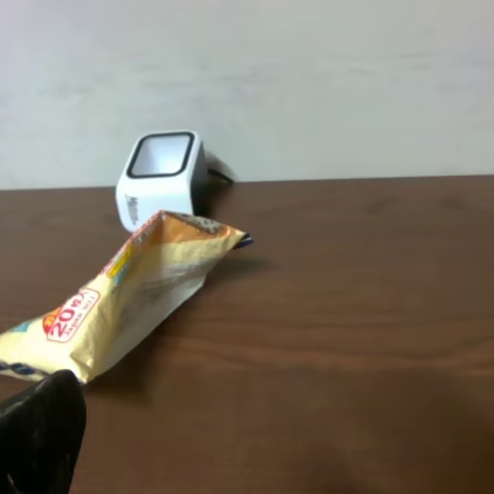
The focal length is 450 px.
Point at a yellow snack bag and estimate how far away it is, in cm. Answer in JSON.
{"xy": [81, 336], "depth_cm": 27.8}
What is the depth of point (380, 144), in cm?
58.9
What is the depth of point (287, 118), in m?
0.584
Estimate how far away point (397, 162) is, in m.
0.599
